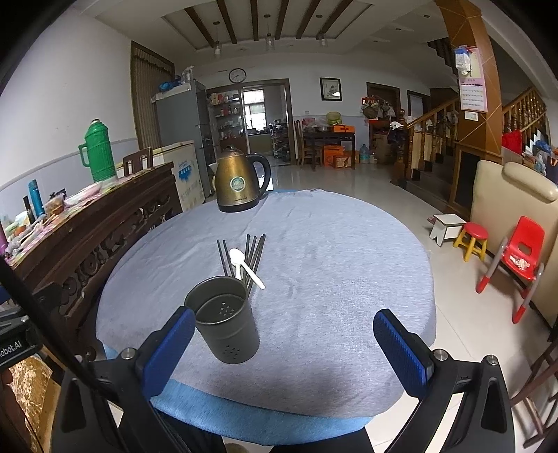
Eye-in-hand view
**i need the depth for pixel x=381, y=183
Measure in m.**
2.956 metres.

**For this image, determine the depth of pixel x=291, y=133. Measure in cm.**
417.1 centimetres, roughly.

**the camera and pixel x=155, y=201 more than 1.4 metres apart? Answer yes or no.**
no

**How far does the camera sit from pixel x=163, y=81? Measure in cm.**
Pixel x=163, y=81 sits about 218.6 centimetres away.

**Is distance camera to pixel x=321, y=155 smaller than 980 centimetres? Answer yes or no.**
yes

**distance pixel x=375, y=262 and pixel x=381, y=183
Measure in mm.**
Around 3035 millimetres, point to point.

